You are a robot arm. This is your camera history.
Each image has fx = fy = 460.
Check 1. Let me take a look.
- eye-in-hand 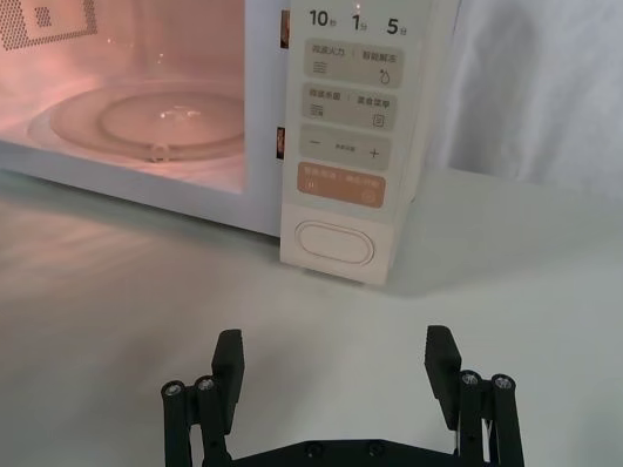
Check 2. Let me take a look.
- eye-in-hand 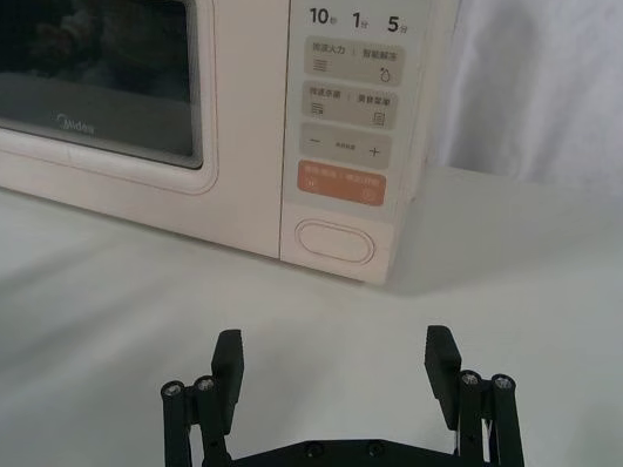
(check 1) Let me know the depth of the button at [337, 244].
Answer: 32.3 cm
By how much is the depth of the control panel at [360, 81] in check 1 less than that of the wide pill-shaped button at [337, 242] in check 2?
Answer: 5.4 cm
